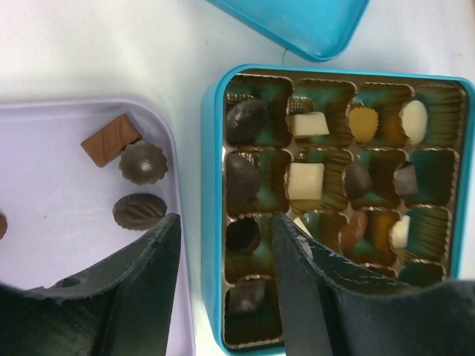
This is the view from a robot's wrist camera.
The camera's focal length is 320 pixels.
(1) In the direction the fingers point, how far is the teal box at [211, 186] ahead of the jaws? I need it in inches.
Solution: About 1.6in.
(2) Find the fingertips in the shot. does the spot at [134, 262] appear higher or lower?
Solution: In the shot, the spot at [134, 262] appears lower than the fingertips.
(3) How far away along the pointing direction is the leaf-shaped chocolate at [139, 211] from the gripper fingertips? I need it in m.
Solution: 0.040m or so.
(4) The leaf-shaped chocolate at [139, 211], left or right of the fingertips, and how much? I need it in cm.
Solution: 5.9cm left to line up with the leaf-shaped chocolate at [139, 211].
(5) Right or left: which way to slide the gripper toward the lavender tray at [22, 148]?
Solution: The lavender tray at [22, 148]? left.
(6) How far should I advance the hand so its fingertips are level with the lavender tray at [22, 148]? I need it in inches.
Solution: 2.6in in the pointing direction.
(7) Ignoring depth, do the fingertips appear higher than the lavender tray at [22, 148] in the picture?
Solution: No.
